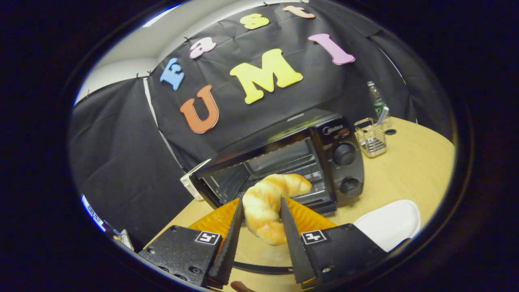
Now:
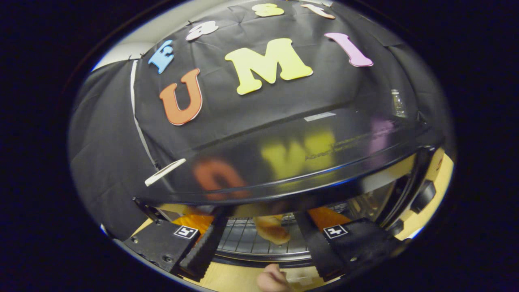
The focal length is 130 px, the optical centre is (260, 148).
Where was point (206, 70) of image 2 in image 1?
[216, 85]
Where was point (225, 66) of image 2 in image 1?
[232, 81]
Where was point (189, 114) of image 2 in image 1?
[209, 123]
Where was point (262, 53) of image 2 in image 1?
[259, 66]
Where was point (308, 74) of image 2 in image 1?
[299, 79]
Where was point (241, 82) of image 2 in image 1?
[247, 93]
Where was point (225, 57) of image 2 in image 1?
[230, 73]
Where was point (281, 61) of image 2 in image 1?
[276, 72]
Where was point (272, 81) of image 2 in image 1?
[271, 90]
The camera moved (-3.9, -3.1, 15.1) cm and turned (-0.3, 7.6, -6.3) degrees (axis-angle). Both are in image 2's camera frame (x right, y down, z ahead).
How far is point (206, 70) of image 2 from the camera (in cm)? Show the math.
Same point in image 1: (216, 85)
Lens distortion: too large to triangulate
Depth ~ 50.8 cm
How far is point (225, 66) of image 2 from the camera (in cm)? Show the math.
Same point in image 1: (232, 81)
Lens distortion: too large to triangulate
Depth ~ 49.5 cm
